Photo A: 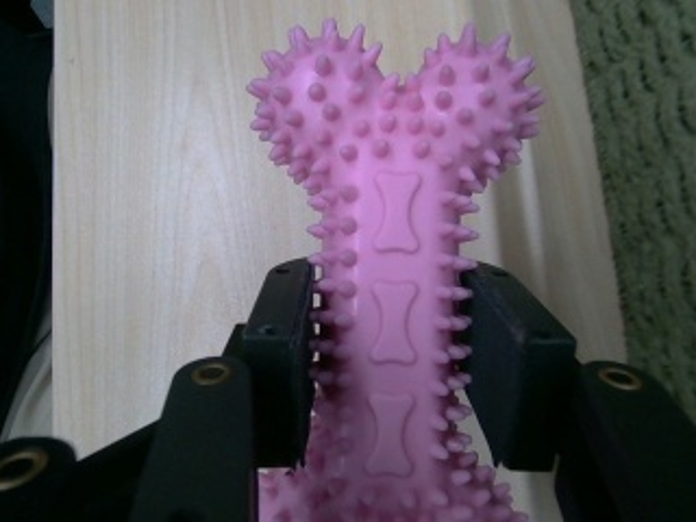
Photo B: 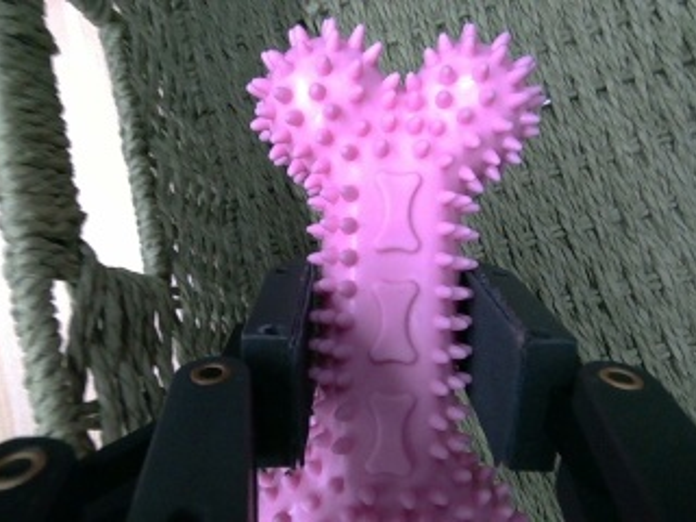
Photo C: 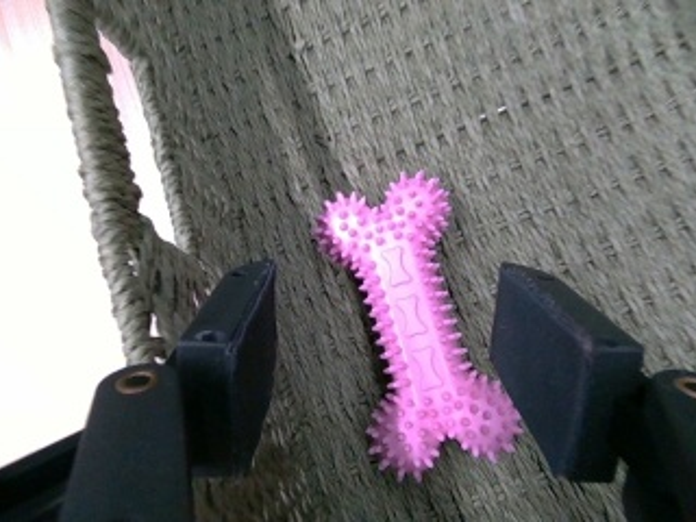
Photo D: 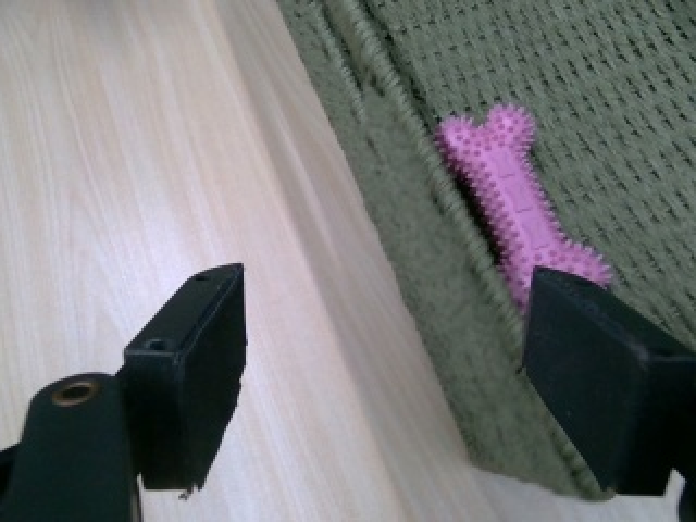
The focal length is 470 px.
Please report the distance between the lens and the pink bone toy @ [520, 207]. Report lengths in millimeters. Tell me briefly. Around 235 mm.
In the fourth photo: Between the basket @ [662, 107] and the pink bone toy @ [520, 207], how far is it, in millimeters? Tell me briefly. Close to 130 mm.
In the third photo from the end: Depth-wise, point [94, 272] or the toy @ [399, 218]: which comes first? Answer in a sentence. I'd say the toy @ [399, 218].
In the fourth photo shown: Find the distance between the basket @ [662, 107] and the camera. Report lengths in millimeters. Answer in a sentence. The depth is 283 mm.
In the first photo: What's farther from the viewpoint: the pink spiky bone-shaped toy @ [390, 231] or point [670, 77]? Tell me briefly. Point [670, 77].
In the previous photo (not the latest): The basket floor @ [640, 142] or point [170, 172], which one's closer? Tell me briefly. point [170, 172]
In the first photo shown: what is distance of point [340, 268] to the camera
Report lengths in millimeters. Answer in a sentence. Point [340, 268] sits about 78 mm away.
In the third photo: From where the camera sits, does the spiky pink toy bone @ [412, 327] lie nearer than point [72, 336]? Yes
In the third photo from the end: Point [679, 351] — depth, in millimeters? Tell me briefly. Depth: 170 mm.
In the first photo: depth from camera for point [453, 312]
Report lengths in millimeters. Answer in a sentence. The depth is 80 mm.
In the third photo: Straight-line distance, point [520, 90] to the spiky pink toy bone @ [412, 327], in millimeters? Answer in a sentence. My estimate is 128 mm.
